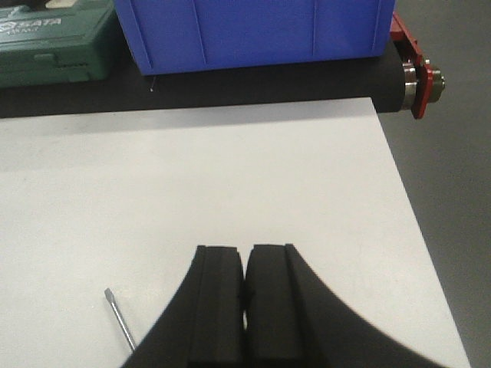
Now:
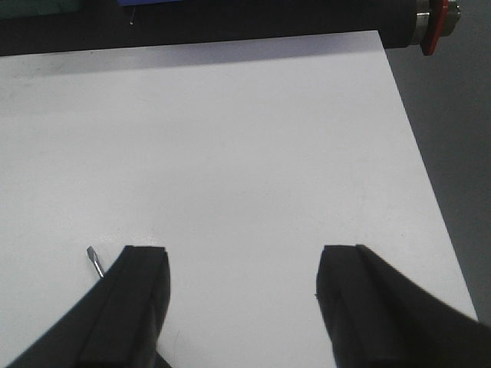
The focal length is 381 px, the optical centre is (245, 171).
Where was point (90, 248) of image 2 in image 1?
[107, 290]
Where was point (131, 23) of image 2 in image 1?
[151, 90]
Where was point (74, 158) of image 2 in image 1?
[95, 207]
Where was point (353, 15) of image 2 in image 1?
[348, 84]
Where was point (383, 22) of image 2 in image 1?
[375, 90]
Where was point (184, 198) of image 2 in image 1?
[195, 244]
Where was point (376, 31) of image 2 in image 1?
[369, 98]
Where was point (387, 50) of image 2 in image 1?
[380, 114]
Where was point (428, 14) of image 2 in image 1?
[415, 83]
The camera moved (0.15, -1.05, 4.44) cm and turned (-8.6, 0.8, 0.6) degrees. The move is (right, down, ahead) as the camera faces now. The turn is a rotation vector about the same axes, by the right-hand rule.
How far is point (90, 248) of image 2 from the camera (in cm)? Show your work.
In image 1: (107, 290)
Lens distortion: small
Corrected for the turn = (107, 290) rotated by (8.6, -0.8, -0.6) degrees = (107, 231)
Shift in x = 107 - 90 = 17 px
Pixels from centre = 107 - 245 = -138 px
Depth = (focal length * move right - pixels from centre * move ahead) / shift = (381 * 0.15 - (-138) * 4.44) / 17 = (57.15 - (-612.72)) / 17 = 669.87 / 17 = 39.4 cm
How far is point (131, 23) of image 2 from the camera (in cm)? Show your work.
In image 1: (151, 90)
Lens distortion: small
Corrected for the turn = (151, 90) rotated by (8.6, -0.8, -0.6) degrees = (140, 28)
Shift in x = 140 - 131 = 9 px, too small to triangulate
Depth by eye ~ 63.4 cm
